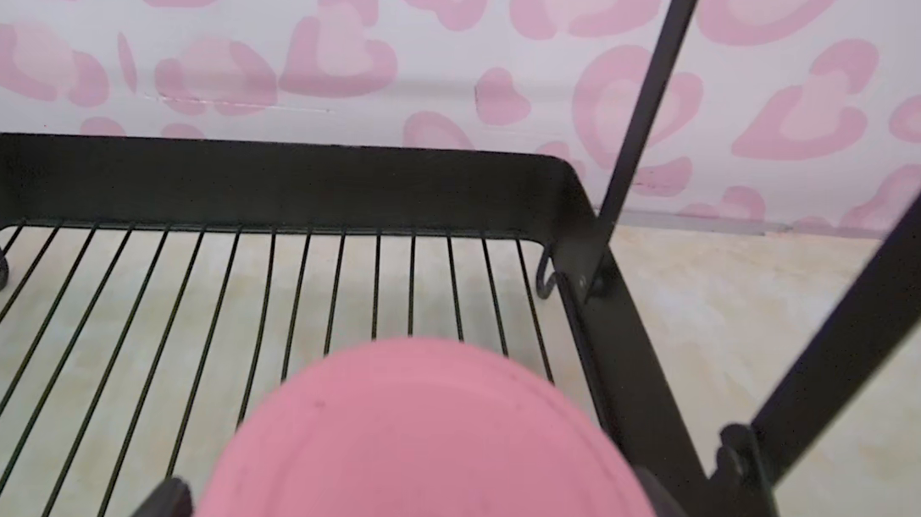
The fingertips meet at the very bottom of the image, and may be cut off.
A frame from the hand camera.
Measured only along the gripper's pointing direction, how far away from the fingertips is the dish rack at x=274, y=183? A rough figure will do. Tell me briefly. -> Still 18 cm.
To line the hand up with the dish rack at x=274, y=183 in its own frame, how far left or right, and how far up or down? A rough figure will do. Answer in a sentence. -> You'd move 6 cm to the left and 3 cm down.
